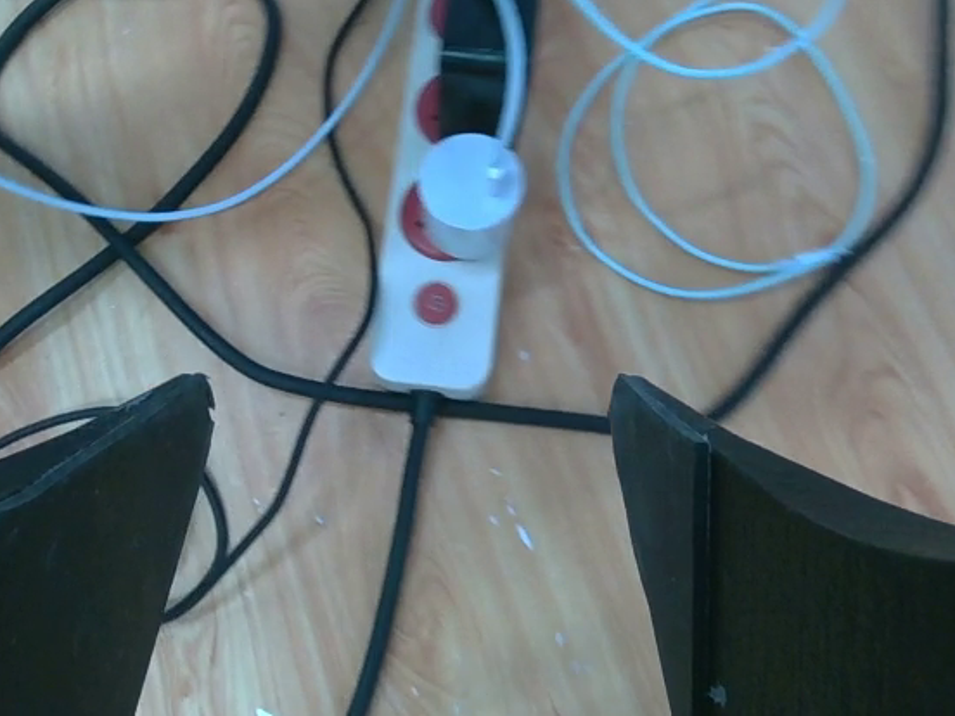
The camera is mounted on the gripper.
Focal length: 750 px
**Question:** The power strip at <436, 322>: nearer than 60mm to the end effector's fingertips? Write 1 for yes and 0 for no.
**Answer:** 0

